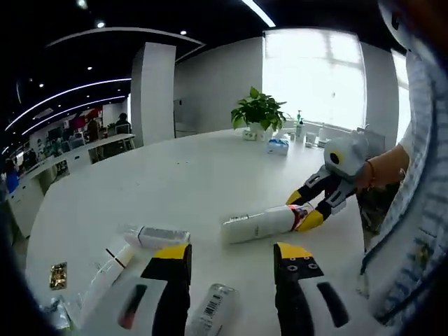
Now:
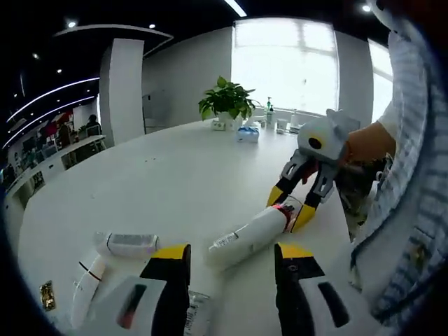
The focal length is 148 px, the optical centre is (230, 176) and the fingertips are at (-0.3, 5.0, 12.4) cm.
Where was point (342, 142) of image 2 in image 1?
[362, 162]
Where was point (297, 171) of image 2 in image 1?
[319, 182]
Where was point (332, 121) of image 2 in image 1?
[353, 139]
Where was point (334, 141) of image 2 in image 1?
[352, 158]
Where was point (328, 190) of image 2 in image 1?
[340, 202]
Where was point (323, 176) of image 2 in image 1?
[339, 190]
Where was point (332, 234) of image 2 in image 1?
[344, 243]
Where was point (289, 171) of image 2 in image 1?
[312, 181]
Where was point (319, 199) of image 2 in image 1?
[329, 209]
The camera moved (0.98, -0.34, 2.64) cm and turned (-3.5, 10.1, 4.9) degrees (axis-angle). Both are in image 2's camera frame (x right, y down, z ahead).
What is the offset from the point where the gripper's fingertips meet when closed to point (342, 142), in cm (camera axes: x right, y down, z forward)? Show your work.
In image 1: (362, 162)
Lens distortion: too large to triangulate
Depth by eye ≈ 17.8 cm
Right of the camera ≈ 17.6 cm
Down from the camera ≈ -5.3 cm
From the fingertips = (right, down, depth) - fingertips = (17.6, -5.3, 17.8) - (-0.3, 5.0, 12.4) = (17.9, -10.3, 5.4) cm
Is that point where the fingertips would close? no
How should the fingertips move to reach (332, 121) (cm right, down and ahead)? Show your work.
In image 1: (353, 139)
Lens distortion: too large to triangulate
Depth by eye ≈ 17.4 cm
Right of the camera ≈ 15.6 cm
Down from the camera ≈ -8.4 cm
From the fingertips = (right, down, depth) - fingertips = (15.6, -8.4, 17.4) - (-0.3, 5.0, 12.4) = (15.9, -13.4, 5.0) cm
Is that point where the fingertips would close? no
